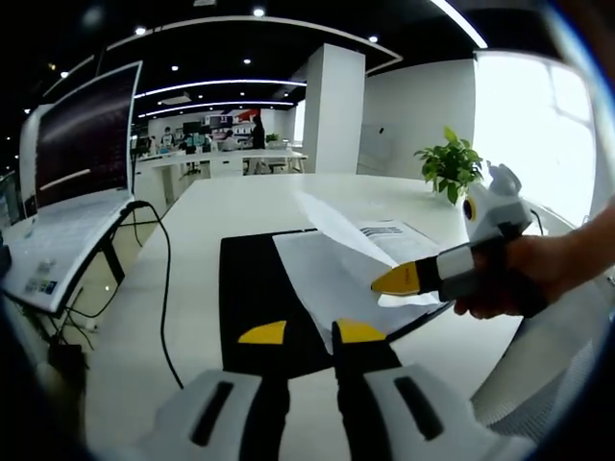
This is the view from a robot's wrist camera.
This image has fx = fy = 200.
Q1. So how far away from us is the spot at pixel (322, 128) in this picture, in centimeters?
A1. 265.8

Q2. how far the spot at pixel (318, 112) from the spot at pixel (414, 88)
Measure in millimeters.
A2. 1667

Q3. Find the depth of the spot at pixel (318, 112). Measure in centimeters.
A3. 256.2

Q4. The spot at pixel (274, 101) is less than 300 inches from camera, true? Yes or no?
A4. Yes.

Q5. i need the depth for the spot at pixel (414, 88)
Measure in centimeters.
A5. 232.3

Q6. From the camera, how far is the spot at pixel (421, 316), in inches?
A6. 9.3

